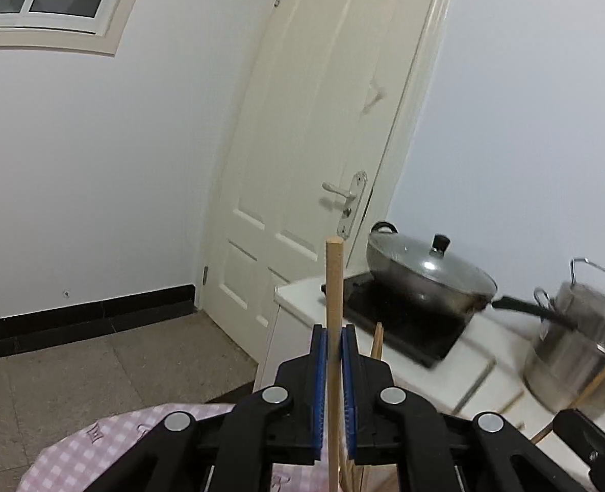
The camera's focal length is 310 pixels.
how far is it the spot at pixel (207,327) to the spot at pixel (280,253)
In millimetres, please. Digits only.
691
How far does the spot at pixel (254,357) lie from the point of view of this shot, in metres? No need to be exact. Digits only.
1.51
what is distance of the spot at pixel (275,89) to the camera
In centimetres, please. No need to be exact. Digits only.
129
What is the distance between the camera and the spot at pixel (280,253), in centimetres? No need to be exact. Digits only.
132
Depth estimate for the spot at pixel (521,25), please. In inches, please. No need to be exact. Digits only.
24
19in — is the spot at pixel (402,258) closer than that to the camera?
nope
